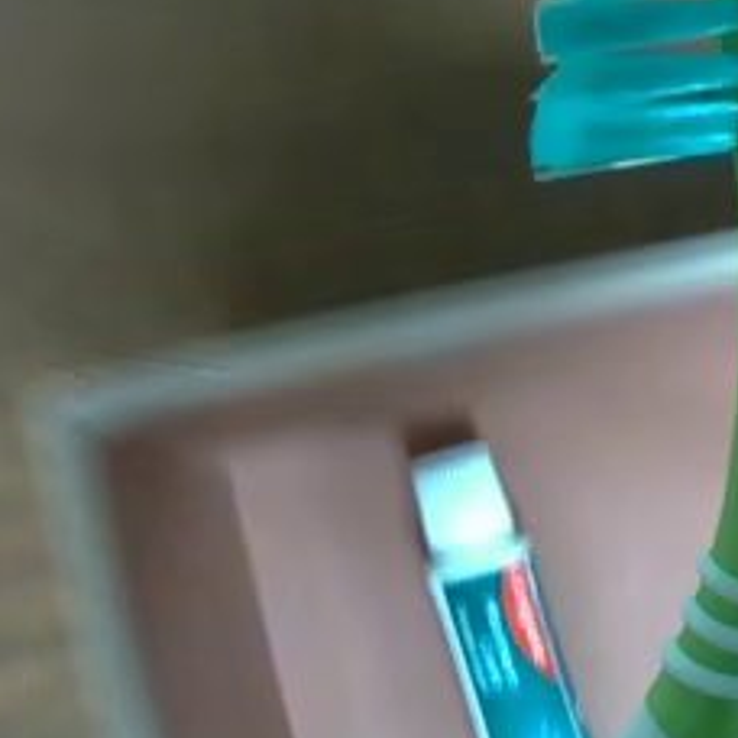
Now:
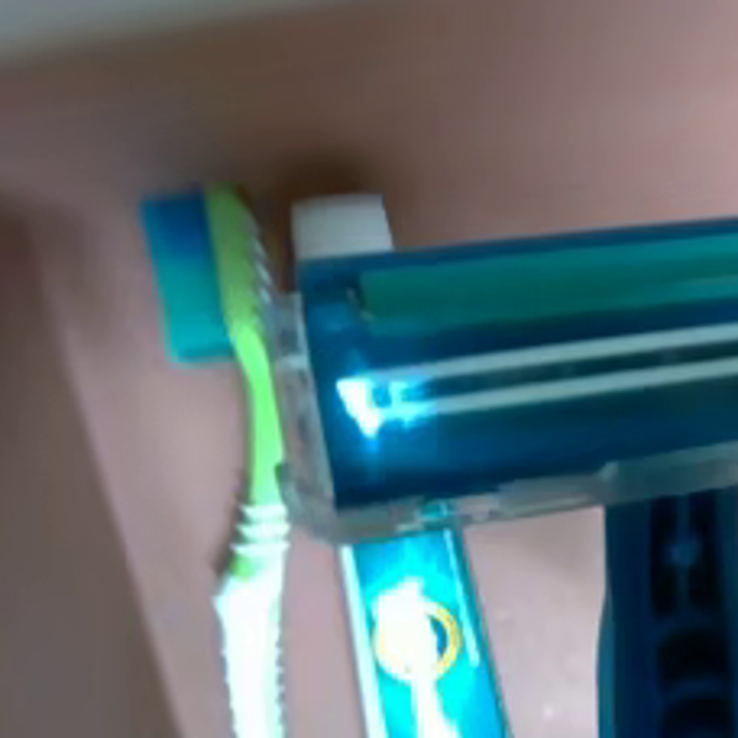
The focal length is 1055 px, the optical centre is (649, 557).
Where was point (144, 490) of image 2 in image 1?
[318, 693]
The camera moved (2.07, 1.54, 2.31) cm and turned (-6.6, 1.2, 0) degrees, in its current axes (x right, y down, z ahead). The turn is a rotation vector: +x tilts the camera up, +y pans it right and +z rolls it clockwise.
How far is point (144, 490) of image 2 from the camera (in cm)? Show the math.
In image 1: (318, 693)
Lens distortion: small
With the camera's turn undone = (318, 693) rotated by (6.6, -1.2, 0) degrees = (296, 571)
Shift in x = 296 - 144 = 152 px
Pixels from centre = 296 - 649 = -353 px
Depth = (focal length · move right - pixels from centre · move ahead) / shift = (1055 · 2.07 - (-353) · 2.31) / 152 = (2183.85 - (-815.43)) / 152 = 2999.28 / 152 = 19.7 cm
